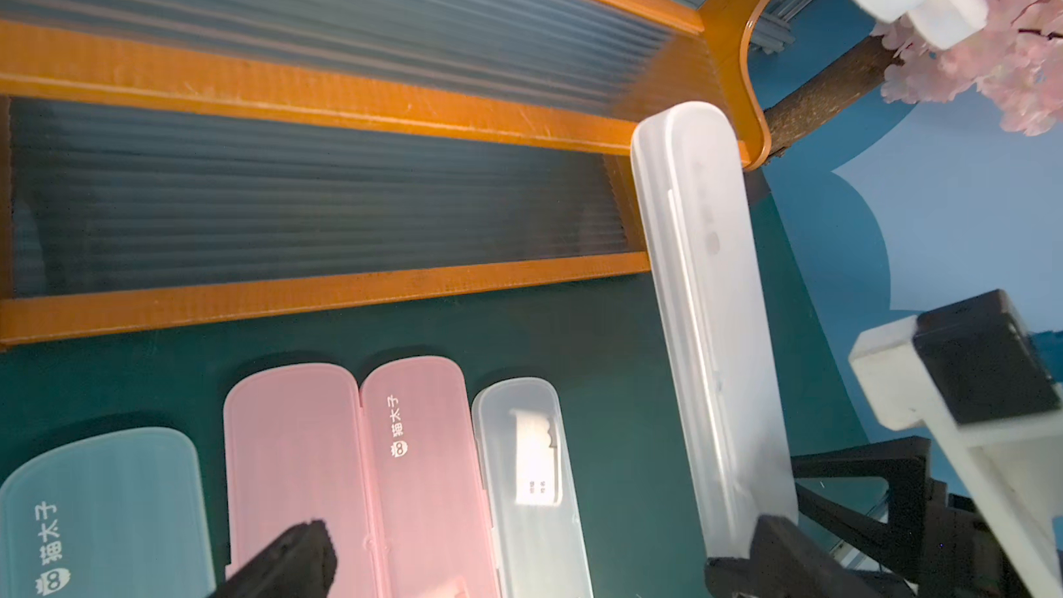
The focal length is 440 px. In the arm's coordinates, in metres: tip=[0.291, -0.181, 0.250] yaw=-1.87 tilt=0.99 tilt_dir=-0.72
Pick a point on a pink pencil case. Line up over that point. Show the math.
Pink pencil case: at (361, 459)
Going straight down, the gripper lands at: (351, 491)
Offset right in the picture ≈ 0.003 m
Offset up in the picture ≈ 0.018 m
Picture right, in the arm's axes = (cos(yaw), sin(yaw)) = (cos(-1.87), sin(-1.87)) = (-0.295, -0.956)
Picture up, in the arm's axes = (-sin(yaw), cos(yaw)) = (0.956, -0.295)
Move = offset right * picture right + offset up * picture up = 0.003 * (-0.295, -0.956) + 0.018 * (0.956, -0.295) = (0.016, -0.008) m
New position = tip + move = (0.291, -0.181) + (0.016, -0.008) = (0.307, -0.189) m
Length of the move = sqrt(0.016^2 + (-0.008)^2) = 0.018 m
Lined up before the move (within 0.02 m)? 0.018 < 0.02, so yes
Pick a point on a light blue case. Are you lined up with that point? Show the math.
Light blue case: at (108, 497)
Going straight down, the gripper lands at: (351, 491)
Offset right in the picture ≈ -0.114 m
Offset up in the picture ≈ 0.000 m
Picture right, in the arm's axes = (cos(yaw), sin(yaw)) = (cos(-1.87), sin(-1.87)) = (-0.295, -0.956)
Picture up, in the arm's axes = (-sin(yaw), cos(yaw)) = (0.956, -0.295)
Move = offset right * picture right + offset up * picture up = -0.114 * (-0.295, -0.956) + 0.000 * (0.956, -0.295) = (0.034, 0.109) m
New position = tip + move = (0.291, -0.181) + (0.034, 0.109) = (0.325, -0.072) m
Length of the move = sqrt(0.034^2 + 0.109^2) = 0.114 m
Lined up (within 0.02 m)? 0.114 >= 0.02, so no
